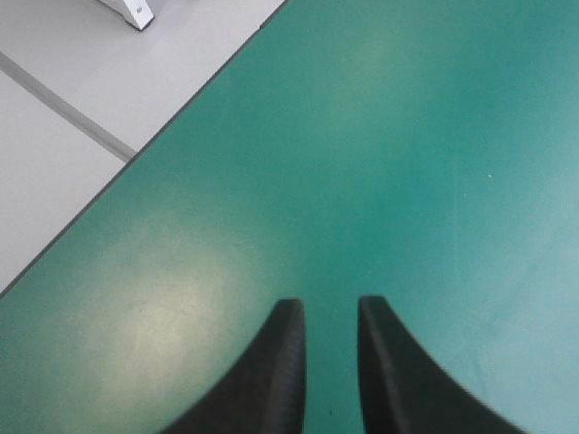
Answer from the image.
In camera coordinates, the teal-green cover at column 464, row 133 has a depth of 262mm.
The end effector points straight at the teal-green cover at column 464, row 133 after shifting 71mm right and 11mm up.
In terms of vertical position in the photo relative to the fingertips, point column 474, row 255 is further up.
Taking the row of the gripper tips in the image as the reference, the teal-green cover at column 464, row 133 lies above it.
